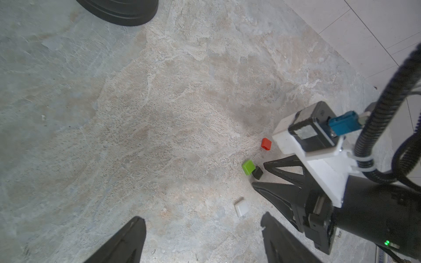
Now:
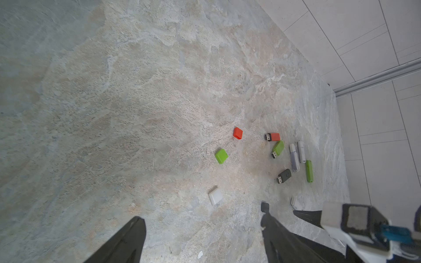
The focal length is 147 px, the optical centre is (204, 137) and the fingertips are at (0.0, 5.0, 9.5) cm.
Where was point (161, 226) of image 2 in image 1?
[188, 233]
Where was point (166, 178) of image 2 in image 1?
[194, 187]
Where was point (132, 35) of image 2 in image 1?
[168, 53]
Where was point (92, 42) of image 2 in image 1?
[135, 63]
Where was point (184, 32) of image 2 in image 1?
[214, 45]
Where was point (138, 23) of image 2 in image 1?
[174, 42]
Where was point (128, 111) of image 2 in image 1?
[163, 123]
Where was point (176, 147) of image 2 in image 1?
[204, 157]
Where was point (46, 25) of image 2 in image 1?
[102, 52]
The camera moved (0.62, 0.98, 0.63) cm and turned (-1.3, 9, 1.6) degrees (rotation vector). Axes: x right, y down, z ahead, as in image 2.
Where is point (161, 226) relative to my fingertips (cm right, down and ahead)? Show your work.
Match in image 1: (188, 233)
Lens distortion: small
Without the rotation = (188, 233) rotated by (1.3, -9, -1.6) degrees = (167, 232)
Shift in x = 167 - 161 = 6 px, too small to triangulate
Depth by eye: about 17.4 cm
Right of the camera: about -5.1 cm
Down from the camera: about 9.8 cm
Offset = (right, down, depth) - fingertips = (-5.1, 9.8, 17.4) - (0.0, 5.0, 9.5) = (-5.1, 4.8, 7.9) cm
If I closed now, would that point be between the fingertips? no
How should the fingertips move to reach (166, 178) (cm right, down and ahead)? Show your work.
Match in image 1: (194, 187)
Lens distortion: small
Without the rotation = (194, 187) rotated by (1.3, -9, -1.6) degrees = (172, 185)
Shift in y = 185 - 178 = 7 px, too small to triangulate
Depth by eye: about 18.7 cm
Right of the camera: about -4.8 cm
Down from the camera: about 4.8 cm
Offset = (right, down, depth) - fingertips = (-4.8, 4.8, 18.7) - (0.0, 5.0, 9.5) = (-4.8, -0.2, 9.2) cm
If I closed now, would that point be between the fingertips? no
